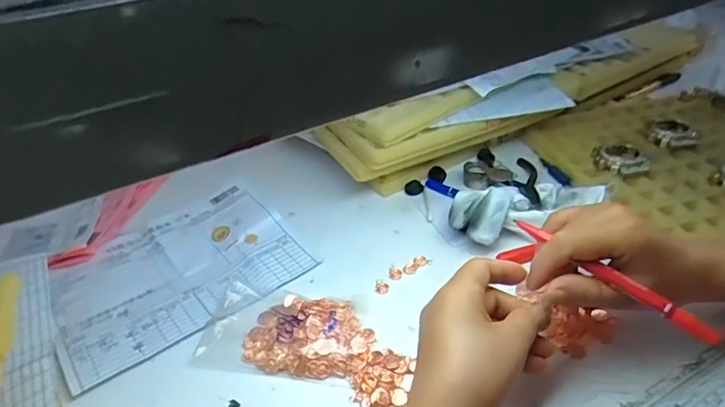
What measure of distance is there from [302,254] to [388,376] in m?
0.14

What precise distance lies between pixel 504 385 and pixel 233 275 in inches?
10.19

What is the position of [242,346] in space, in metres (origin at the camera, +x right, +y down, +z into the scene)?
(-0.089, 0.107, 0.381)

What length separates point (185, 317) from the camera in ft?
1.32

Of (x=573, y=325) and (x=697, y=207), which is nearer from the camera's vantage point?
(x=573, y=325)

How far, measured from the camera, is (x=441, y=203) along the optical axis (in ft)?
1.67

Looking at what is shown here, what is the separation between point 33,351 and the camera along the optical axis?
29.7 centimetres

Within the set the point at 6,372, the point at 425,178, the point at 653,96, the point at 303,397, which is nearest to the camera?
the point at 6,372

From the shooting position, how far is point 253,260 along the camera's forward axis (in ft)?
1.49

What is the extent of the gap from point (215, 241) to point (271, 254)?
0.199ft

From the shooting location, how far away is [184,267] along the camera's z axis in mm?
453

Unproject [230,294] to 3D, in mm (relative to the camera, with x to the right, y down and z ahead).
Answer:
(-106, 74, 414)

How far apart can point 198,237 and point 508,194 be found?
29.0 cm

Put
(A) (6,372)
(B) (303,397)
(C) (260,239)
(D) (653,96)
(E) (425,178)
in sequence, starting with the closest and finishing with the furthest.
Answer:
(A) (6,372) < (B) (303,397) < (C) (260,239) < (E) (425,178) < (D) (653,96)

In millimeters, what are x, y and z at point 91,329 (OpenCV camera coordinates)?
(-210, 98, 397)

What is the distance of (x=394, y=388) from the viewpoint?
343 mm

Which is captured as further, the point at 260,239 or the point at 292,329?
the point at 260,239

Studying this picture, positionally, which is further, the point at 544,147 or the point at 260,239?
the point at 544,147

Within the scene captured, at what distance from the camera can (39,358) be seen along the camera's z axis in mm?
292

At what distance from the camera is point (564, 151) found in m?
0.55

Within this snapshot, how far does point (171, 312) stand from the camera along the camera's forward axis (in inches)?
16.10

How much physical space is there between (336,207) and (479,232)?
0.477 feet

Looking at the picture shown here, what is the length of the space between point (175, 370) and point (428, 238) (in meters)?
0.24
